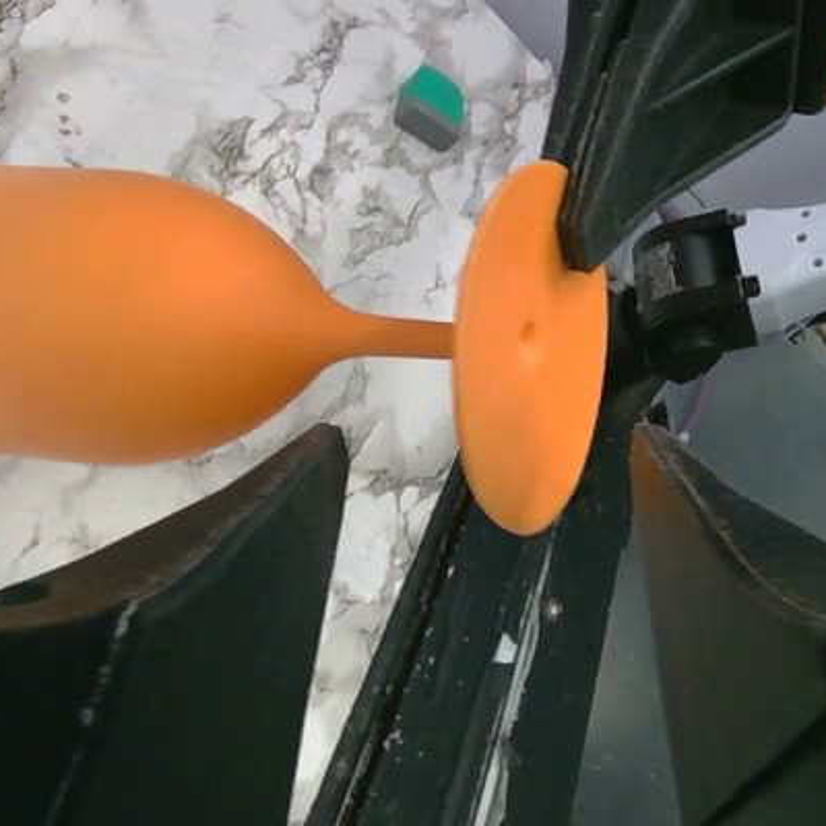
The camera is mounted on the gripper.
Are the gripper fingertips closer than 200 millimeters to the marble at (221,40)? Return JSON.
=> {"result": false}
